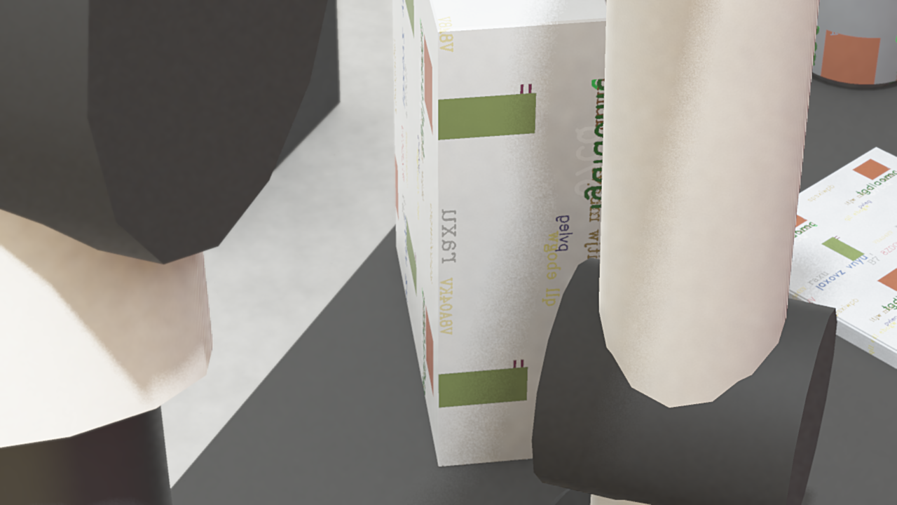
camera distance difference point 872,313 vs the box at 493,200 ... 14.9 cm
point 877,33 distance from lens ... 110.4 cm
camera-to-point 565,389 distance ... 71.5 cm
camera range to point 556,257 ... 82.3 cm
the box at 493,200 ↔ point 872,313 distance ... 23.6 cm
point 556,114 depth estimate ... 78.3 cm
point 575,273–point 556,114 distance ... 7.6 cm
